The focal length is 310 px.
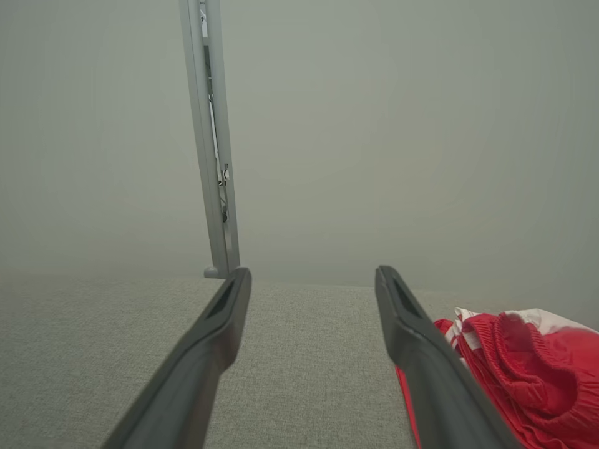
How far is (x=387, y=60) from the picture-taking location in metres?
0.547

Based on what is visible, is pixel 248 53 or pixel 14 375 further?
pixel 248 53

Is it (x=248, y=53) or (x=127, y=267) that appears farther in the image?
(x=127, y=267)

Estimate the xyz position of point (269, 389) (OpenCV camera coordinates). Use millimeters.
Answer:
(-25, 139, 256)

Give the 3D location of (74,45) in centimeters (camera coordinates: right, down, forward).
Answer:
(-45.0, -35.9, 59.4)

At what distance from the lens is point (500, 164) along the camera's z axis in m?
0.587

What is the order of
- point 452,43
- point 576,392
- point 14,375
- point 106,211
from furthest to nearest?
1. point 106,211
2. point 452,43
3. point 14,375
4. point 576,392

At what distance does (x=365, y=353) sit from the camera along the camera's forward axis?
295 millimetres

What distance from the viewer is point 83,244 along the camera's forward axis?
782 mm

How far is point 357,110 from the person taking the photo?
584mm

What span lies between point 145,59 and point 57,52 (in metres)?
0.198

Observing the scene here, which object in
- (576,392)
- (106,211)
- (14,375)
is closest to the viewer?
(576,392)

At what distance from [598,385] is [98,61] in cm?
84.0

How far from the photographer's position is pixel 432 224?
64.9cm

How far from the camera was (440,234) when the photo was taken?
0.655 m

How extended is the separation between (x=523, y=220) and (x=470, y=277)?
0.538ft

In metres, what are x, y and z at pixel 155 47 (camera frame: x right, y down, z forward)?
(-0.276, -0.337, 0.573)

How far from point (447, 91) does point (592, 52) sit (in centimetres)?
25.8

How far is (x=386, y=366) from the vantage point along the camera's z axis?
0.279 metres

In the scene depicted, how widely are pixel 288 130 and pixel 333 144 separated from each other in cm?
9.5

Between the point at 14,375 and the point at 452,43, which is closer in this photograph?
the point at 14,375

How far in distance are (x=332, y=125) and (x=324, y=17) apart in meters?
0.187

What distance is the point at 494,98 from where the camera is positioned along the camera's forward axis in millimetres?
548
